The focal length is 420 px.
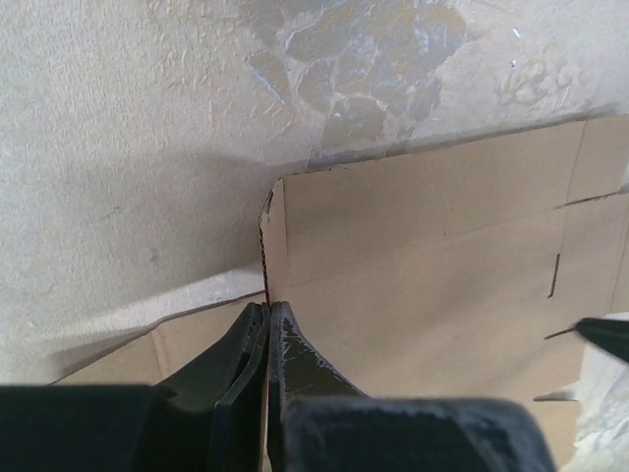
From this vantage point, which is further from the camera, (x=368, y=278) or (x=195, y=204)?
(x=368, y=278)

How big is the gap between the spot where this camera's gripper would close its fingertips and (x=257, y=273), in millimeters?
29

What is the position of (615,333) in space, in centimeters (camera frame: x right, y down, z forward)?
(13.1, 4.3, 19.0)

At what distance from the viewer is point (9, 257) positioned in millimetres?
130

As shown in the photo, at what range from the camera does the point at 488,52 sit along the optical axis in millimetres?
192

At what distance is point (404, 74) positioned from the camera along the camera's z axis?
0.175 meters

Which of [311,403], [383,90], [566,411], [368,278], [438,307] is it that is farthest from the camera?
[566,411]

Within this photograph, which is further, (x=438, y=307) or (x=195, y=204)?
(x=438, y=307)

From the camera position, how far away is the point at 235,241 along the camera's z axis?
0.164 metres

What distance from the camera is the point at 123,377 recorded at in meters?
0.159

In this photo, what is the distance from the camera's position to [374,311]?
0.681 feet

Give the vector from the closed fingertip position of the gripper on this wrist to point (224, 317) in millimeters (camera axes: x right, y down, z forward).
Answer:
(-21, 7, 24)

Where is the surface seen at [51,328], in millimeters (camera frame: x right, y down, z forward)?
(-92, 33, 142)

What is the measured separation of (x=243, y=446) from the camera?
6.4 cm

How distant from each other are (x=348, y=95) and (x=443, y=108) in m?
0.049

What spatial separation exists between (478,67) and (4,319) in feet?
0.696

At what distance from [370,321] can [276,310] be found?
0.089m

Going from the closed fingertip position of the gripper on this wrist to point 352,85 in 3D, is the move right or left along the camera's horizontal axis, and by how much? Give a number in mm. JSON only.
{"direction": "right", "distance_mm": 30}

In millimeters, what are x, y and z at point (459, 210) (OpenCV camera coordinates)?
(71, -12, 211)

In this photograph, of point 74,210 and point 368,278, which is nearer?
point 74,210

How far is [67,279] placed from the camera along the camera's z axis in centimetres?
14.0

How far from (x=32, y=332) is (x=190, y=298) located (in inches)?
2.15

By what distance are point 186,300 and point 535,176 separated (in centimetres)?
18.7

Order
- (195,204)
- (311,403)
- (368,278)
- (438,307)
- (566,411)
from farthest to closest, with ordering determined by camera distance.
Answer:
(566,411) → (438,307) → (368,278) → (195,204) → (311,403)

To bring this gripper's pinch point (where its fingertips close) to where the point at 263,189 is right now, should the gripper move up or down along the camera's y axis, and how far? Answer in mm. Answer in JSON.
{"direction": "up", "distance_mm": 44}

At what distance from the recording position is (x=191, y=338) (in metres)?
0.168

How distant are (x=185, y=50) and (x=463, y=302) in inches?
7.27
